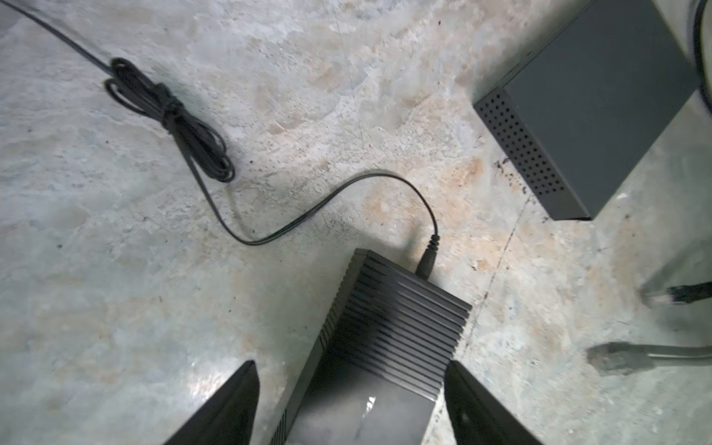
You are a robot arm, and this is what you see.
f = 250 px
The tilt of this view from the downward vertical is 14 deg.
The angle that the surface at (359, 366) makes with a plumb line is 87 deg.
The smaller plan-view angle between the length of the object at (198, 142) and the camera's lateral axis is 39 deg.
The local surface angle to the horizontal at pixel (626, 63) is 0 deg.
